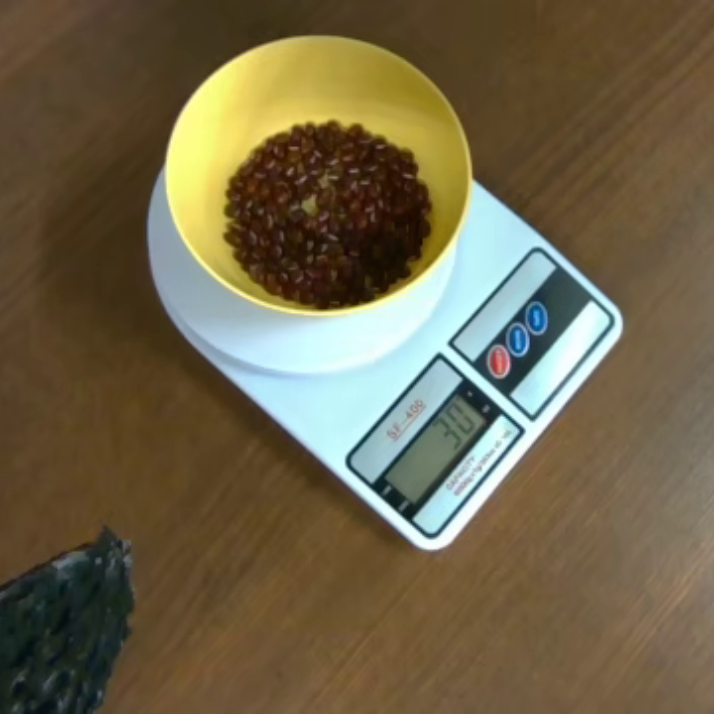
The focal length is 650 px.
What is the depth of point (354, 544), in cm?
30.8
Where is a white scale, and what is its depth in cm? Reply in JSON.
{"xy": [419, 387], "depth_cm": 30.4}
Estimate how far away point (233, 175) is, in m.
0.29
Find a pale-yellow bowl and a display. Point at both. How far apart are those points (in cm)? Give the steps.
Pale-yellow bowl: pixel (304, 80), depth ≈ 28.1 cm
Display: pixel (453, 429), depth ≈ 30.4 cm
Offset in the image plane ≈ 16.9 cm
Depth offset = 30.4 - 28.1 = 2.3 cm
Total distance = sqrt(offset in the image plane^2 + depth offset^2) = sqrt(16.9^2 + 2.3^2) = 17.1 cm
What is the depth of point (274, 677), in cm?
29.4
